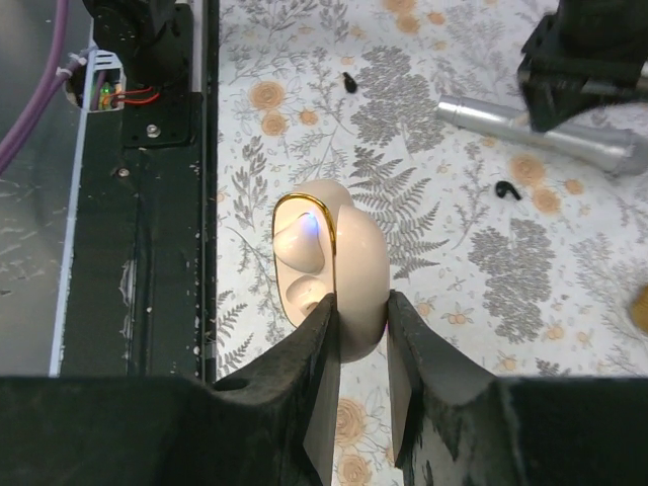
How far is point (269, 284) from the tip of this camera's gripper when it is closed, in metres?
0.29

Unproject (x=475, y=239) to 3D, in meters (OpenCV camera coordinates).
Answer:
(0.156, -0.004, 0.439)

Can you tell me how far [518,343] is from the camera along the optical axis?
40.0cm

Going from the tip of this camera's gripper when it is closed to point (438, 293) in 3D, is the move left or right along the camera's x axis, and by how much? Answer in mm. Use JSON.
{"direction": "right", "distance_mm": 100}

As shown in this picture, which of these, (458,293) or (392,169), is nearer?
(458,293)

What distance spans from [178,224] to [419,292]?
0.25 m

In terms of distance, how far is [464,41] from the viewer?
0.53 meters

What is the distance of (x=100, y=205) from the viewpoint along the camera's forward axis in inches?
18.22

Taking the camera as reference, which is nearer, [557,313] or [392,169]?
[557,313]

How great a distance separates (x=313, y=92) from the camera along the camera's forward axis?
0.51 meters

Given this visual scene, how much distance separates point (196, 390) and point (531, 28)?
0.64 metres

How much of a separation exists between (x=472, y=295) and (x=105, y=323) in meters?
0.35

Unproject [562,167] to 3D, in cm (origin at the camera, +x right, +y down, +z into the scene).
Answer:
(26.6, -8.4, 46.5)

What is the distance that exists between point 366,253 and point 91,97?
505mm

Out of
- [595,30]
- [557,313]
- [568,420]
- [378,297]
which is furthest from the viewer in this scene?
[557,313]

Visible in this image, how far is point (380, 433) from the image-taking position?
0.38 metres

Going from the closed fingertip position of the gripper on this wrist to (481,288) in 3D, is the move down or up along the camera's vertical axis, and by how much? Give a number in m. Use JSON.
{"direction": "down", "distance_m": 0.025}

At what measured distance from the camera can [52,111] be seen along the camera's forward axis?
1.672 ft

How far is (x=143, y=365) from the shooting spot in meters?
0.41

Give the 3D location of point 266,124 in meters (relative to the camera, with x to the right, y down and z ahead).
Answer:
(-0.062, -0.132, 0.497)

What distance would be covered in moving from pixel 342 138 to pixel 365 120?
1.35 inches

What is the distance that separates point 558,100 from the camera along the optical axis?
0.34 meters

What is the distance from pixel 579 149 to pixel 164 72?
45.5 cm

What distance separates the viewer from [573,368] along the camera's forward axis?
390 millimetres

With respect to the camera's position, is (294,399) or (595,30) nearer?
(294,399)

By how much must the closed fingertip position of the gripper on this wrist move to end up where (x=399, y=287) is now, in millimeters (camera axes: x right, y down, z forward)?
(61, 23, 277)

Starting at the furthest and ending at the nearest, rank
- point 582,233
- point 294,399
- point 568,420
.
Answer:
point 582,233, point 294,399, point 568,420
